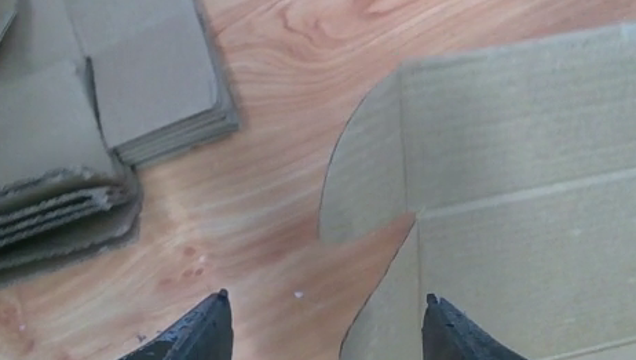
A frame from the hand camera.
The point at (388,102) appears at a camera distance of 16.7 centimeters.
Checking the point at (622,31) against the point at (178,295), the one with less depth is the point at (622,31).
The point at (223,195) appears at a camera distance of 30.4 centimeters.
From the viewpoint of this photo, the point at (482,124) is 17.6 centimeters away.
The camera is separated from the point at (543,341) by 23.8 centimeters.
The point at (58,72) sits 27.9 centimeters from the camera.
